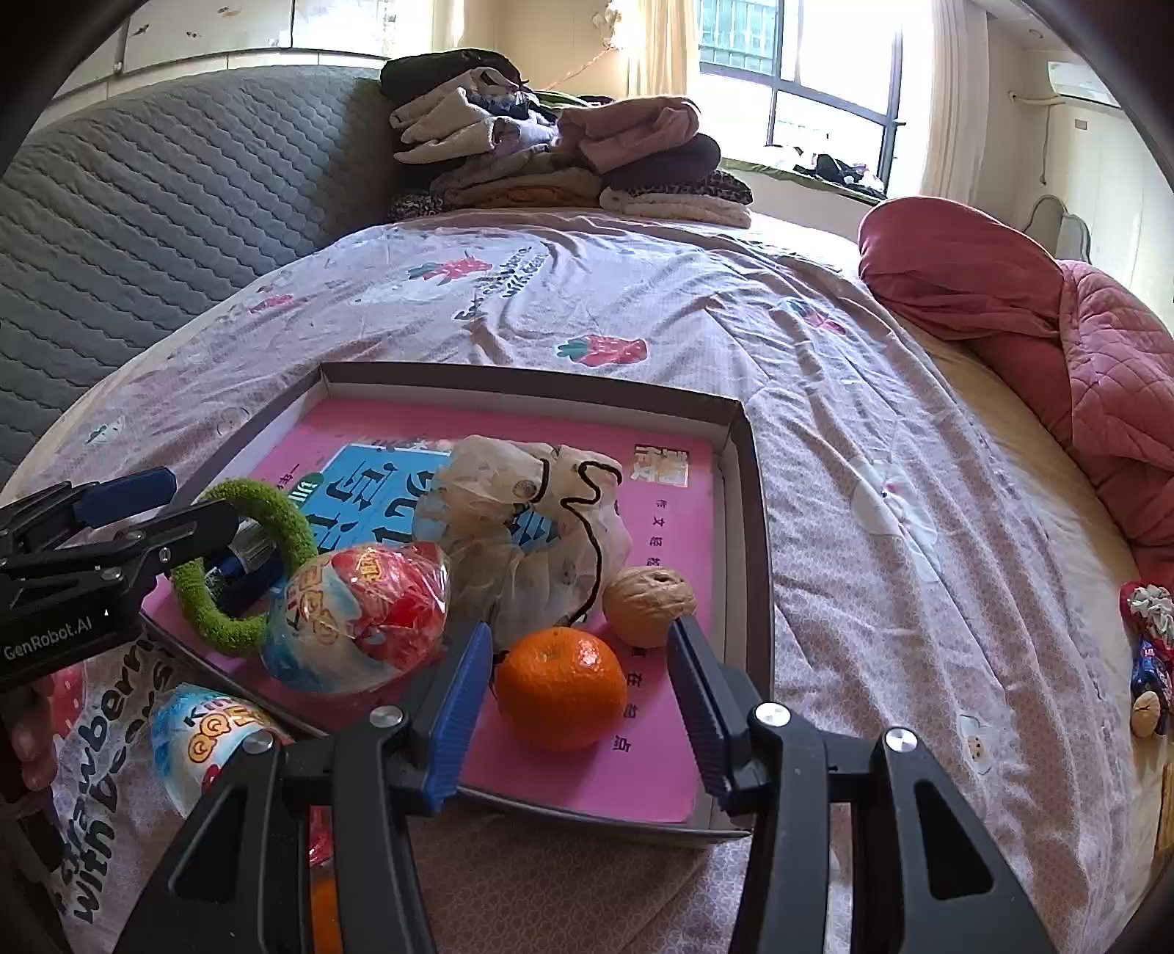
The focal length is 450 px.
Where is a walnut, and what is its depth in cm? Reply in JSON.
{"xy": [650, 599], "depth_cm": 15.0}
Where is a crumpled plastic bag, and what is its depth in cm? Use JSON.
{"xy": [529, 529], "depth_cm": 17.3}
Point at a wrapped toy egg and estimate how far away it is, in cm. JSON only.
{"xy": [360, 617], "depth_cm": 11.9}
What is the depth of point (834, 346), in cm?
38.1
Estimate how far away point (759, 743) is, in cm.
7.1
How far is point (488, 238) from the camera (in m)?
0.614
